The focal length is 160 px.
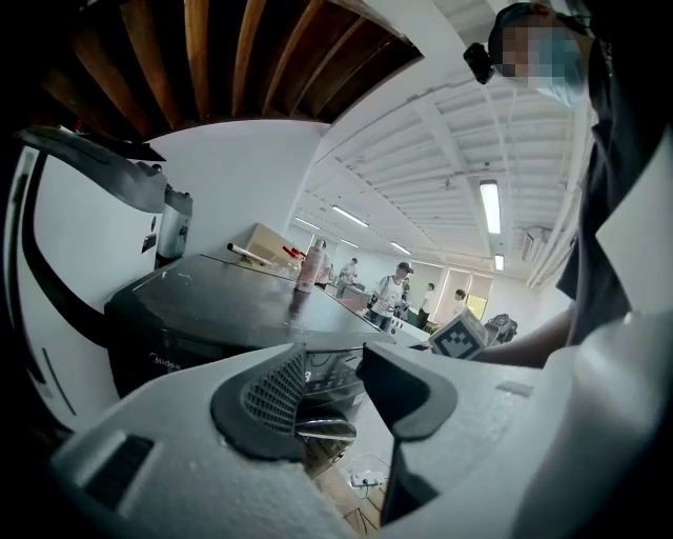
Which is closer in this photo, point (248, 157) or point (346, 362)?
point (346, 362)

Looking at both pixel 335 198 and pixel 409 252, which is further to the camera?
pixel 409 252

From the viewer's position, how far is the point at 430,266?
4.791 meters

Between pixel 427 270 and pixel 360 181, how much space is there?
366.5 centimetres

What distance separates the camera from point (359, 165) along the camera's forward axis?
239.5 cm

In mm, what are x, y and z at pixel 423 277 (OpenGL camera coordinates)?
(2802, -346, -4825)

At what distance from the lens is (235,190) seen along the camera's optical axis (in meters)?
1.246

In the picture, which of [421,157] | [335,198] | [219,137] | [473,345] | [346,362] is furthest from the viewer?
[335,198]

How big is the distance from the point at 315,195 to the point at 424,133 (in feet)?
10.638

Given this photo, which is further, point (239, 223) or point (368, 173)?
point (368, 173)

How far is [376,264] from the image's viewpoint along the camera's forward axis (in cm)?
541.8

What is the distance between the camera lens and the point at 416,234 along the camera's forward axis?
4256 millimetres

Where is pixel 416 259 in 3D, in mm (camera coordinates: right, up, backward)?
(2620, 240, -4921)

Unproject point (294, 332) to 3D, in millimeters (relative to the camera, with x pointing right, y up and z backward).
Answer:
(-77, -120, -277)

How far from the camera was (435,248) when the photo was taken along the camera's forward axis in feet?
15.481

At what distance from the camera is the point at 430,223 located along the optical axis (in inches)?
134.77

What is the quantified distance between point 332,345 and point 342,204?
172.05 inches

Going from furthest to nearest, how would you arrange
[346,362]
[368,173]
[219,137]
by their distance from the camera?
1. [368,173]
2. [219,137]
3. [346,362]

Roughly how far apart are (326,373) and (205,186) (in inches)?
65.42

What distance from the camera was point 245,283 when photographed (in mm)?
441

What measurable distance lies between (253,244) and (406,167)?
2.272 meters

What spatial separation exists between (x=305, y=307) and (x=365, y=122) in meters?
1.789

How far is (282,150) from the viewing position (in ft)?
4.529
